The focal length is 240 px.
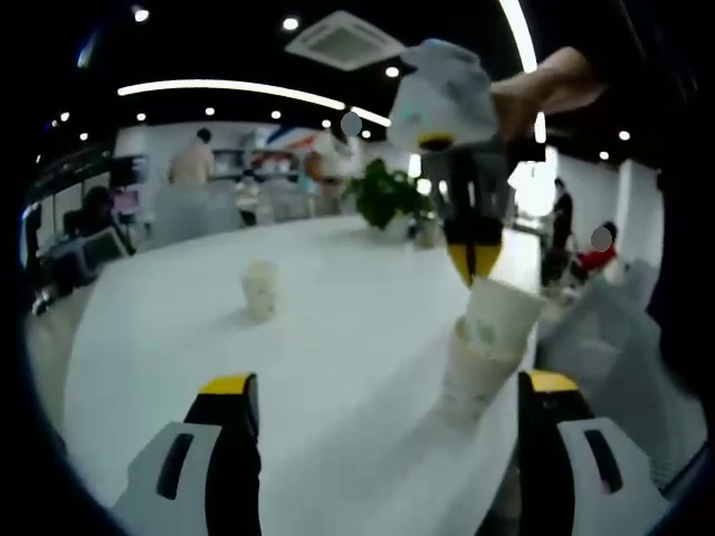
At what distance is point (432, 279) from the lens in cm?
57.9

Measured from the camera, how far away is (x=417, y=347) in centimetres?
32.7

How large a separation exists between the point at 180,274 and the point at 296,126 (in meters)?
5.736

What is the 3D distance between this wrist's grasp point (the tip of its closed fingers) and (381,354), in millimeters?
193

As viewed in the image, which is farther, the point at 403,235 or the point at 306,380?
the point at 403,235

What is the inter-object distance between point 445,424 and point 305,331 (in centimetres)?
23.7

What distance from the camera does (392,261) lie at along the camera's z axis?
689 millimetres

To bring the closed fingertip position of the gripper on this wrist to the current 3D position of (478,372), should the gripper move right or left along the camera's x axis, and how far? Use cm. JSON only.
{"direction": "right", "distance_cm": 8.2}

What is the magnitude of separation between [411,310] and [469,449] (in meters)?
0.277

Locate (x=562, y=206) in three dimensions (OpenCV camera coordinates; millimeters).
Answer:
(2537, -956, 2521)

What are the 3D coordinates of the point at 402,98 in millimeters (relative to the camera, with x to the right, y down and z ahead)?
(13, -109, 118)

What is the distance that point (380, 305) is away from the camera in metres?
0.439

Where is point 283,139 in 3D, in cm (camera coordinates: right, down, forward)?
(-227.5, -312.7, 451.2)

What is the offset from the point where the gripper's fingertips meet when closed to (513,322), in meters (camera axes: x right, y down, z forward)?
(0.100, -0.015, 0.030)

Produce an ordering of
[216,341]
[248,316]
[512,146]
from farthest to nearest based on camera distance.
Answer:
[248,316], [216,341], [512,146]

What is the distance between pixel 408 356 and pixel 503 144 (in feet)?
0.893

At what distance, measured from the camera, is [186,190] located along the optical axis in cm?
76.1

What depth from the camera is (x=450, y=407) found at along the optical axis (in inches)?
8.24

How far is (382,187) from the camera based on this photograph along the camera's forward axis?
2.561ft

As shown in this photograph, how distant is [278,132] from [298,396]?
19.114 ft

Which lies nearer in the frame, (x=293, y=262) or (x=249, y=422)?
(x=249, y=422)

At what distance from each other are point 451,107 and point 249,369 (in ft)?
1.082

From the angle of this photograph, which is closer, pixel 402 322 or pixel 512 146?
pixel 512 146

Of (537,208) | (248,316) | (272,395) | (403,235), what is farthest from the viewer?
(537,208)

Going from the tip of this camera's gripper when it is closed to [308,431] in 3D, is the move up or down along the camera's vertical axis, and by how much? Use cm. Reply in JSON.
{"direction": "down", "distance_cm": 10.1}

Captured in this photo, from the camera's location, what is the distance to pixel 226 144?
356.2 centimetres

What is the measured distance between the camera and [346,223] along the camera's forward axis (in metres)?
1.227
